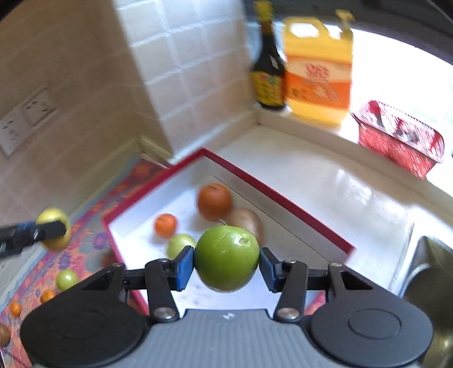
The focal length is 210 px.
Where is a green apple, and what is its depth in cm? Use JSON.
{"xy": [226, 258], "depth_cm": 12.0}
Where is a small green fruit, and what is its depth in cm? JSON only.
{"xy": [67, 279], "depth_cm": 27.7}
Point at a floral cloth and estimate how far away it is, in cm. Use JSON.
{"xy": [82, 248], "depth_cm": 36.4}
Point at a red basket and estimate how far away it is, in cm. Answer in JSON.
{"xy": [396, 140], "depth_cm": 25.8}
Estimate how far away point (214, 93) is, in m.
0.40
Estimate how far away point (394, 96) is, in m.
0.30
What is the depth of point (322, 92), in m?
0.35
